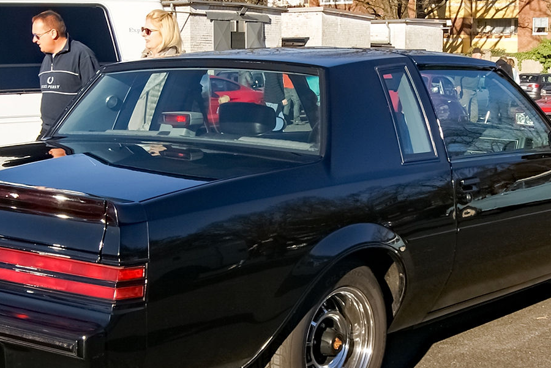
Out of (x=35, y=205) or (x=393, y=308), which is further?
(x=393, y=308)

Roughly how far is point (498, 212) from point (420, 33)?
1296 inches

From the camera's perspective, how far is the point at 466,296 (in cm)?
440

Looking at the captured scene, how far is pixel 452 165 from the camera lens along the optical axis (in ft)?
13.9

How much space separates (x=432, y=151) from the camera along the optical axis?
4.17 metres

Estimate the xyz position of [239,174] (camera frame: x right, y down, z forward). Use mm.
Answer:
(-140, -37, 3327)

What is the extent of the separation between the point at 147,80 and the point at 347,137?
1.30 m

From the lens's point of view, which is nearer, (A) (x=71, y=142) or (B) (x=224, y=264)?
(B) (x=224, y=264)

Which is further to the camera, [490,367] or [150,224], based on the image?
[490,367]

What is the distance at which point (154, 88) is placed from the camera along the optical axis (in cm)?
448

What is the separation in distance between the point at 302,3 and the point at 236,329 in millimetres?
65892

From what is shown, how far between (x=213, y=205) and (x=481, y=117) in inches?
89.9

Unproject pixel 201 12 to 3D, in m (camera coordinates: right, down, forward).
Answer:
(-1.81, -4.18, 20.45)

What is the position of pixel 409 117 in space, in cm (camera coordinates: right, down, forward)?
(65, -32, 416)

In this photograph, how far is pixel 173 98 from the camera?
171 inches

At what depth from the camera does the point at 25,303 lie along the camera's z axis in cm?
292

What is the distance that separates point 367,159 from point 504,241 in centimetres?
112

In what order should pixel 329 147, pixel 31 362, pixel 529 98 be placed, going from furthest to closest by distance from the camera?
1. pixel 529 98
2. pixel 329 147
3. pixel 31 362

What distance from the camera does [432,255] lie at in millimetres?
4014

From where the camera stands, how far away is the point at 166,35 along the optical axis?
718cm

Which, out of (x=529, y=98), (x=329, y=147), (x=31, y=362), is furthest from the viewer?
(x=529, y=98)

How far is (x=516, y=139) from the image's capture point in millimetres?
4896

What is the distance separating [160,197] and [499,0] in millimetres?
66727
